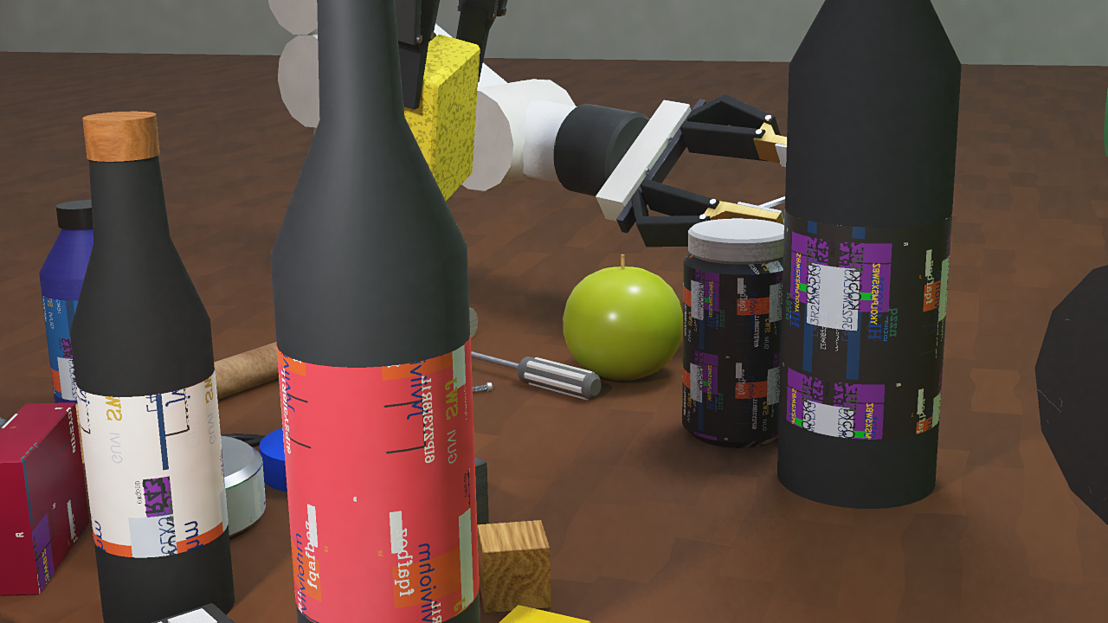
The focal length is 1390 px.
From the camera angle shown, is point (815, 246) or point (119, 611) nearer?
point (119, 611)

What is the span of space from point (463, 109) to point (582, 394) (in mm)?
211

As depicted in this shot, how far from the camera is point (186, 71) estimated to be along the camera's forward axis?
3061 mm

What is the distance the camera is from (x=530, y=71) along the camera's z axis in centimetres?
293.9

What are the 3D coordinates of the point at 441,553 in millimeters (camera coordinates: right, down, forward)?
(-44, 95, 544)

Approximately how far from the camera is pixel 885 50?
2.251 ft

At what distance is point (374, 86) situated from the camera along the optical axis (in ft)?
1.669

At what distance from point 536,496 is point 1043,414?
38.2 centimetres

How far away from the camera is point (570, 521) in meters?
0.738

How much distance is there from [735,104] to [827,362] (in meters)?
0.355

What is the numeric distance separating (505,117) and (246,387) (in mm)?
294

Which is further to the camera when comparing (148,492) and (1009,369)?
(1009,369)

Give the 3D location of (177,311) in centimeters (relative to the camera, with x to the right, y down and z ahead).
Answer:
(-16.2, 0.0, 59.7)

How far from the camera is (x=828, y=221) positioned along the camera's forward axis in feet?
2.340

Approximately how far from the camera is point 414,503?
1.744ft

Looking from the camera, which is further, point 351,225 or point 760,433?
point 760,433

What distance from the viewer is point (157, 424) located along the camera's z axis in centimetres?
59.8
